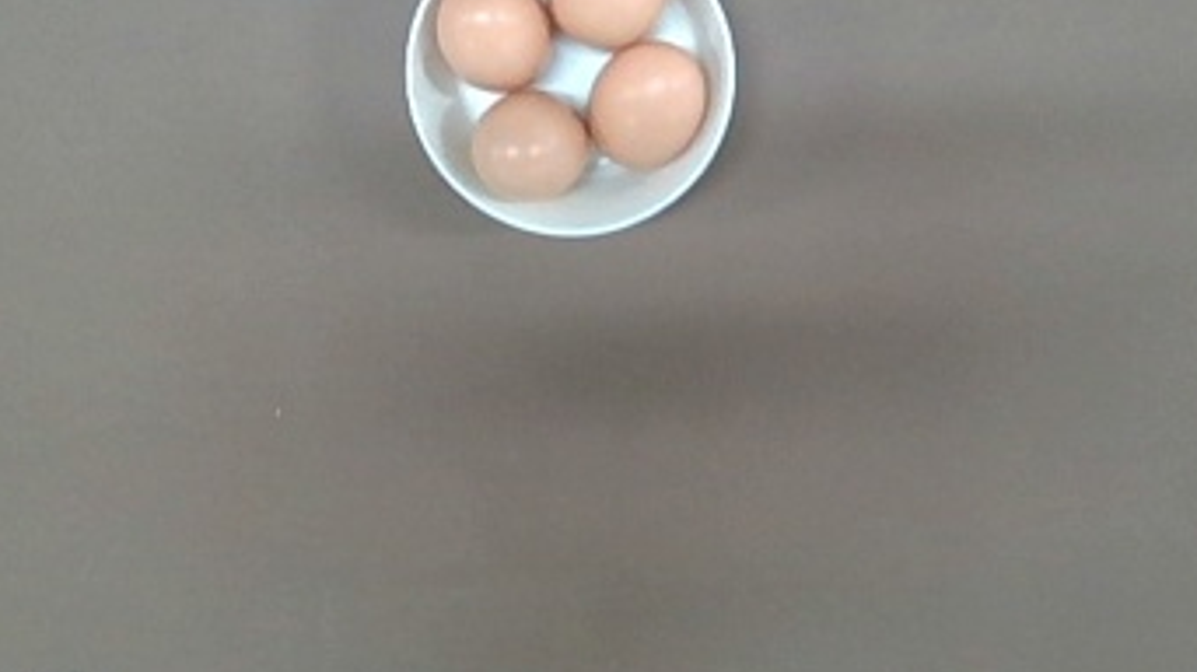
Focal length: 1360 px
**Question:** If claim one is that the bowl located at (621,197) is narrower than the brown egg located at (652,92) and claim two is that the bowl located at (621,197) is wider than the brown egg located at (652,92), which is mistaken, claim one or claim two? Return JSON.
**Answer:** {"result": "claim one"}

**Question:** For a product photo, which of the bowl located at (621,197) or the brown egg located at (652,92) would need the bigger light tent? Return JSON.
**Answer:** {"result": "the bowl"}

